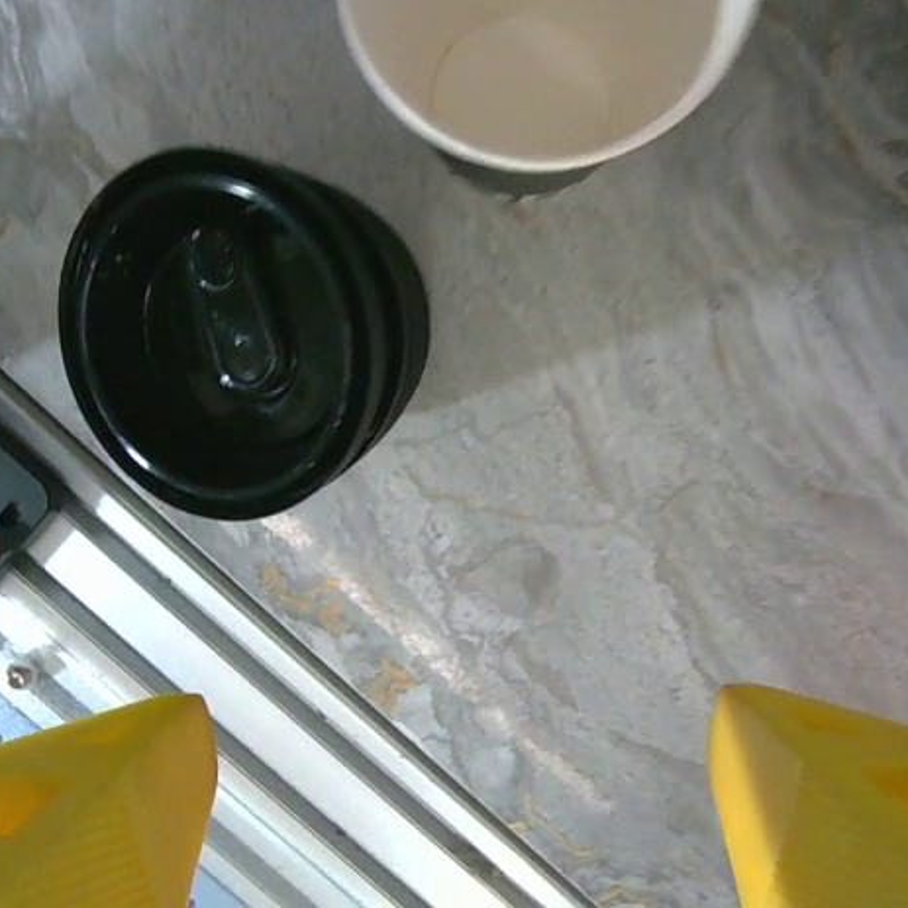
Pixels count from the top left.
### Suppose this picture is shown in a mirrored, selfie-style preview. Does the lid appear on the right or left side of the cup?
Right.

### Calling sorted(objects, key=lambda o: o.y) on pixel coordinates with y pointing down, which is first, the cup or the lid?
The cup.

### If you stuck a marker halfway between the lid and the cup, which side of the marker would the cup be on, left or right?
Right.

